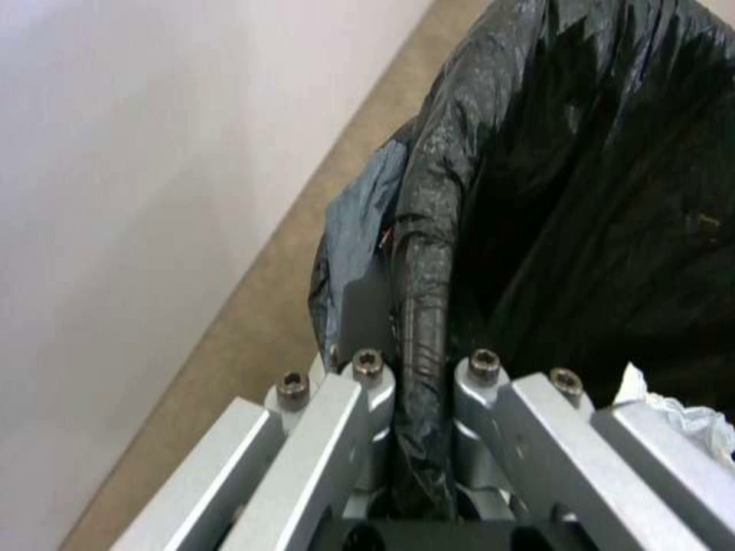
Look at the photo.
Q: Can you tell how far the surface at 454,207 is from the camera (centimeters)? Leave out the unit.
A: 11.3
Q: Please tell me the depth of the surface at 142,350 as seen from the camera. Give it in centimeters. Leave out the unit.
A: 37.9
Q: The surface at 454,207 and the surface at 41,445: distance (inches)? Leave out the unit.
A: 15.0
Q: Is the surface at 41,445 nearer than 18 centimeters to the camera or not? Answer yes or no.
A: no
